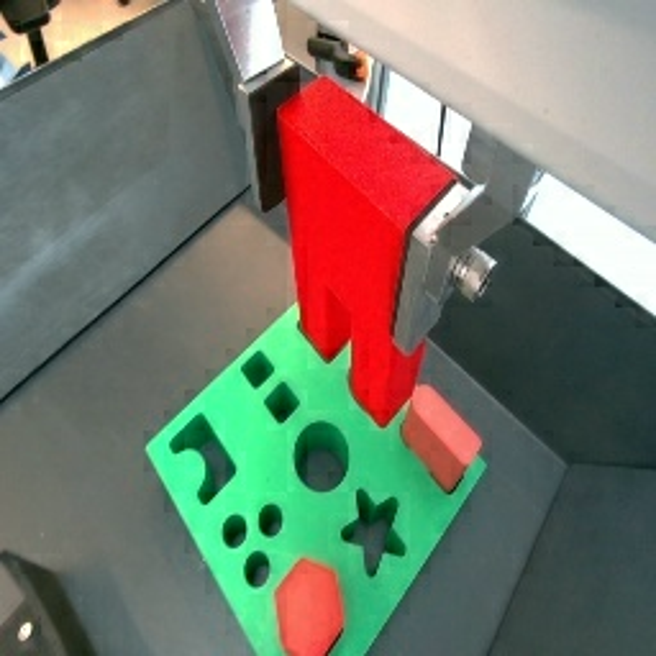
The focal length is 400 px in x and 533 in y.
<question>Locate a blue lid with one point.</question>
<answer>No blue lid in view, so I can't say.</answer>
<question>Which object, the green board at (193, 465) or the spot at pixel (303, 254), has more distance to the camera?</question>
<answer>The green board at (193, 465) is deeper.</answer>
<question>6 centimetres — is the red block at (347, 219) closer than that to the camera?</question>
<answer>no</answer>
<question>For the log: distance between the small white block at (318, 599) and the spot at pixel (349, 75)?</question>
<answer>I don't see a small white block.</answer>
